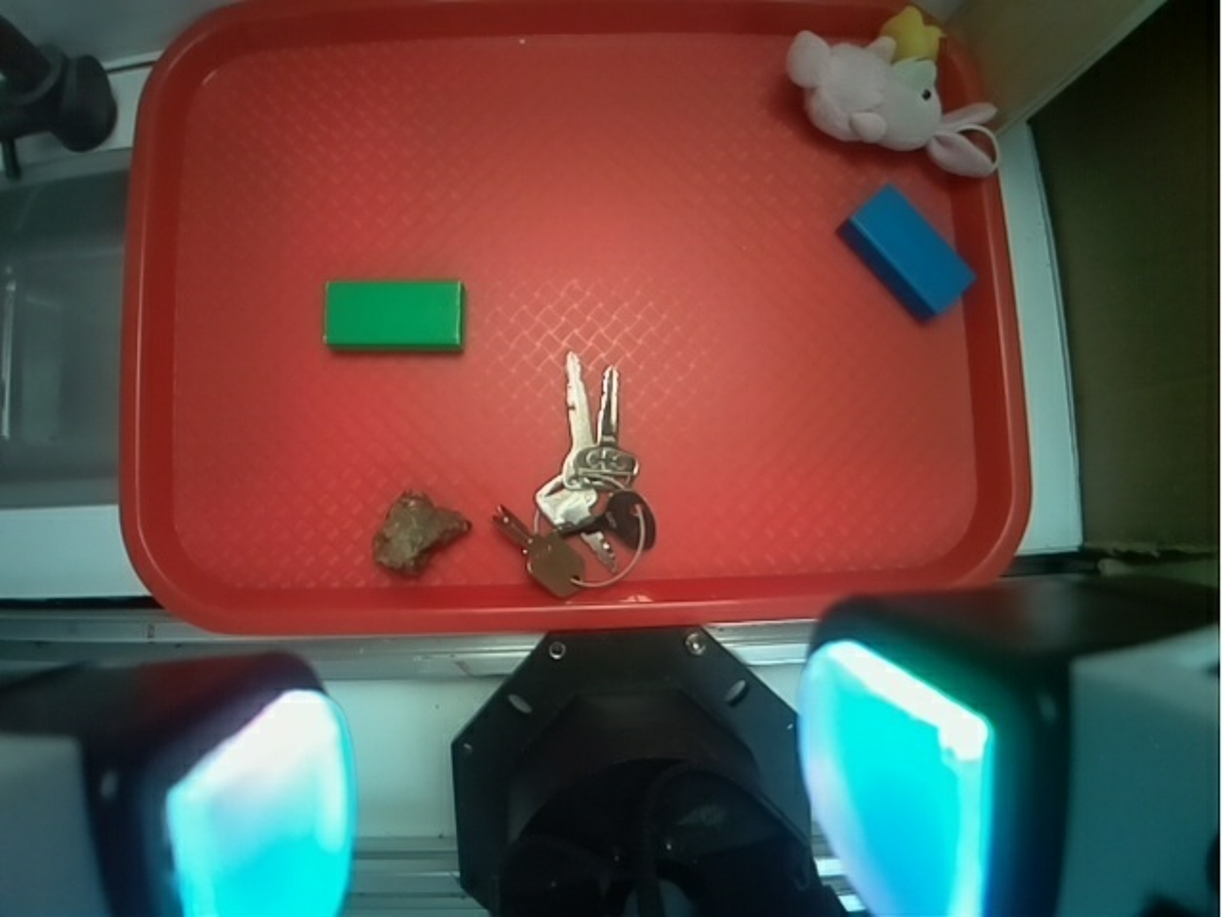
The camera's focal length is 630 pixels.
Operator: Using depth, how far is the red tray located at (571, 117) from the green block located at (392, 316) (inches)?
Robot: 5.1
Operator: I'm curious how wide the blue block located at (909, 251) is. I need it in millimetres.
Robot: 35
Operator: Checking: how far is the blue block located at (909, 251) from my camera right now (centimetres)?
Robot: 28.3
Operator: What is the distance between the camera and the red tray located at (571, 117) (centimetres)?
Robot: 29.6
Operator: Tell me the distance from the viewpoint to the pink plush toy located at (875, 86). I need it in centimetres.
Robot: 26.5
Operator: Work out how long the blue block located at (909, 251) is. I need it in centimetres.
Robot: 6.3
